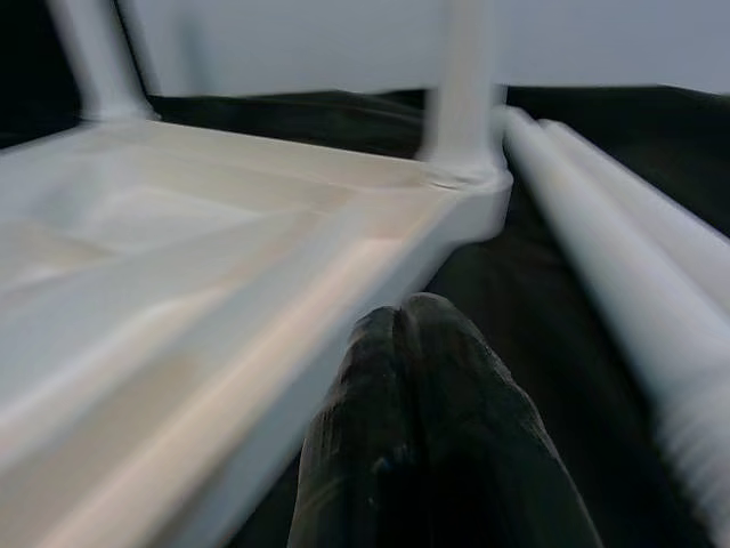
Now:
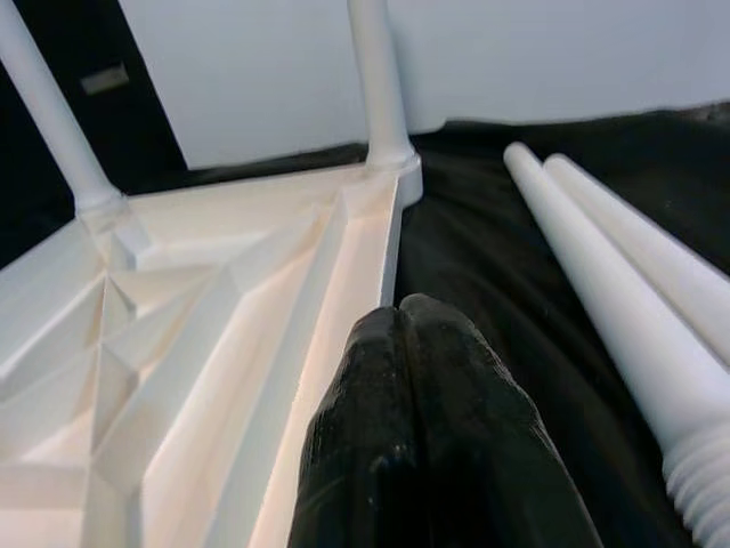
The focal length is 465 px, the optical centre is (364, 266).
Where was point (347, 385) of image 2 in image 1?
on the gripper
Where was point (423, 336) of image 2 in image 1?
on the gripper
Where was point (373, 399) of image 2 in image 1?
on the gripper
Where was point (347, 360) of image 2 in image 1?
on the gripper
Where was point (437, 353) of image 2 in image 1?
on the gripper
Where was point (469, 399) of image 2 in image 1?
on the gripper
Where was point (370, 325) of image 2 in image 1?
on the gripper
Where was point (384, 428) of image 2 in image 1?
on the gripper
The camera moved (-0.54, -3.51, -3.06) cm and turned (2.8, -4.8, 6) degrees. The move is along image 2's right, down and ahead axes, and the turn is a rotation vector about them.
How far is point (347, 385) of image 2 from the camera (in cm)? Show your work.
Same point in image 1: it moves with the camera, so can't triangulate
Depth ≈ 6.6 cm
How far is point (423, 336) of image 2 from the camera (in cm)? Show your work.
Same point in image 1: it moves with the camera, so can't triangulate
Depth ≈ 7.3 cm
